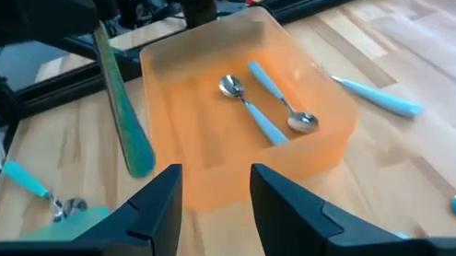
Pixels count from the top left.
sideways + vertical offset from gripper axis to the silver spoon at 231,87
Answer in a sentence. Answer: You'd move 0.037 m right and 0.034 m down.
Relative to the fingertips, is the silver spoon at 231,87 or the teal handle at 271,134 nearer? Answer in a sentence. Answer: It's the teal handle.
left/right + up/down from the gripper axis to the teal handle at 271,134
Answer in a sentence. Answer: It's 0.073 m right and 0.067 m down.
